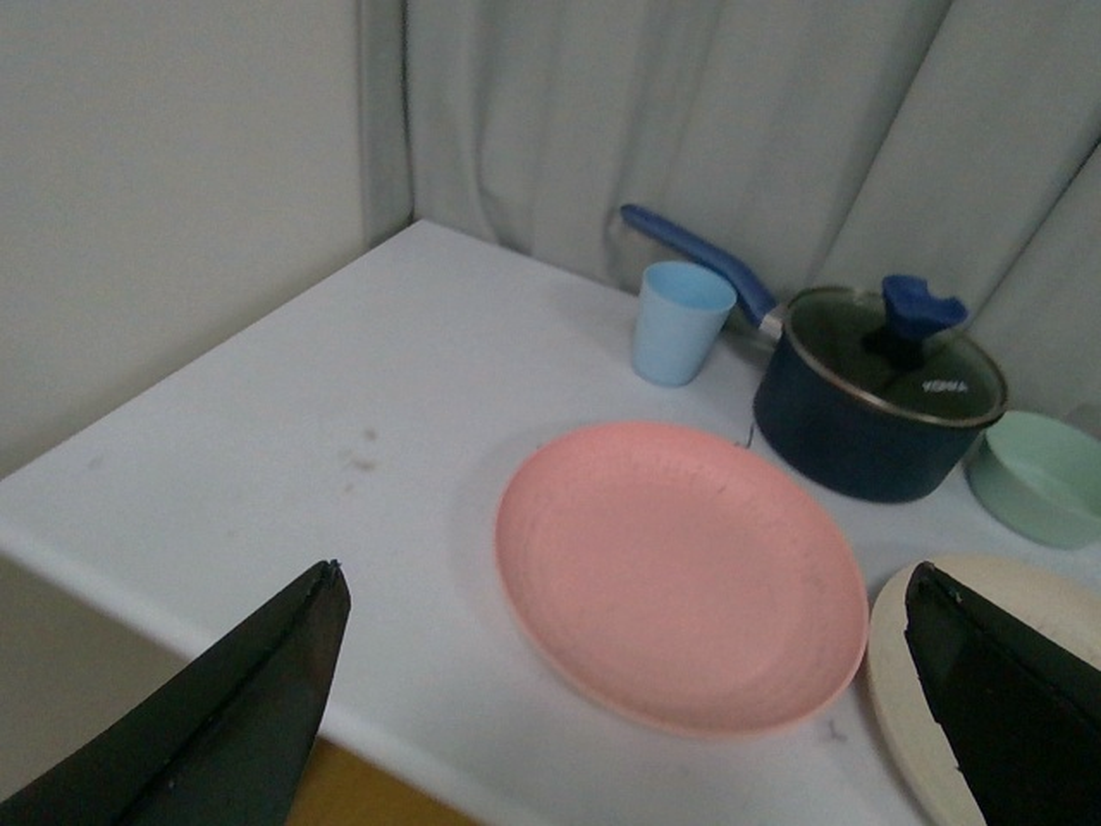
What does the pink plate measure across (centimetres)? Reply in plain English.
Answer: roughly 22.0 cm
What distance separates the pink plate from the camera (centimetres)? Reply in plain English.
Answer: Maybe 42.6 cm.
